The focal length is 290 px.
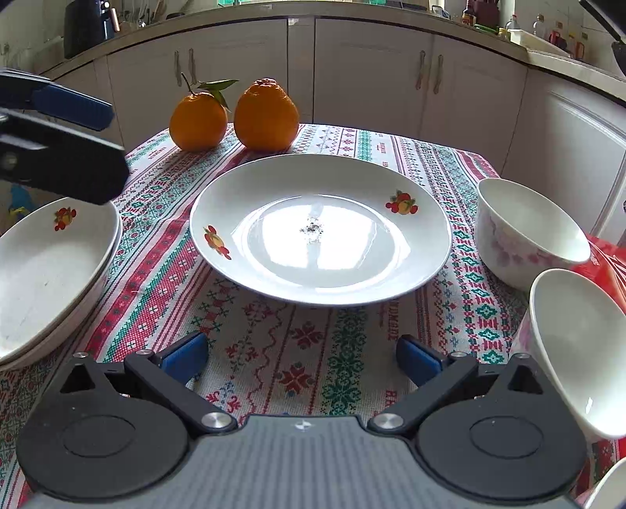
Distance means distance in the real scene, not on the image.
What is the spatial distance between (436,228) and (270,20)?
0.924m

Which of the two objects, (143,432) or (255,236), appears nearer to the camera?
(143,432)

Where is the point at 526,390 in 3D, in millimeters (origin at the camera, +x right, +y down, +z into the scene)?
(70, 38, 65)

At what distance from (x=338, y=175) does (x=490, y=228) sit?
0.470 ft

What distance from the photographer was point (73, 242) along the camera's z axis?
204mm

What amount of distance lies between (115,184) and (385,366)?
147mm

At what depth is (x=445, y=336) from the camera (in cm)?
15.8

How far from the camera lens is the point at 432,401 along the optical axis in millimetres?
63

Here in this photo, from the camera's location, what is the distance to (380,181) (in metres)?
0.247

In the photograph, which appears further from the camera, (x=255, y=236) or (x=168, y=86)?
(x=168, y=86)

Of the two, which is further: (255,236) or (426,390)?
(255,236)

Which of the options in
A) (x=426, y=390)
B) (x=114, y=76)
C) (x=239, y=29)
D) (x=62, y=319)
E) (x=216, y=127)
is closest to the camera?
(x=426, y=390)

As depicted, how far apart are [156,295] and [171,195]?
138 mm

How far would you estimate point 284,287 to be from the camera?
0.178m

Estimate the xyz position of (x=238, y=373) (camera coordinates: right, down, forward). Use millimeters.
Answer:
(-34, 54, 142)

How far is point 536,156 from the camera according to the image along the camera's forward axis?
679 mm

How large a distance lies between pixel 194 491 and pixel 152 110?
125.3 cm

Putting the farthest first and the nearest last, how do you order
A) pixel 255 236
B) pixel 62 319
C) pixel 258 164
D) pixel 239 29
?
pixel 239 29 > pixel 258 164 > pixel 255 236 > pixel 62 319

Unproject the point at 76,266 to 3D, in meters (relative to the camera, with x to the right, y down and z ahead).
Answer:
(-0.190, -0.002, 0.191)

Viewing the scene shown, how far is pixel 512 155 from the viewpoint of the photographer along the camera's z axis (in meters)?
0.834

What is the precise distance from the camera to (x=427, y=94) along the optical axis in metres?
0.788

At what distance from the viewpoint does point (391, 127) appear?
902mm

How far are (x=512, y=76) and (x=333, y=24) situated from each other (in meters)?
0.643
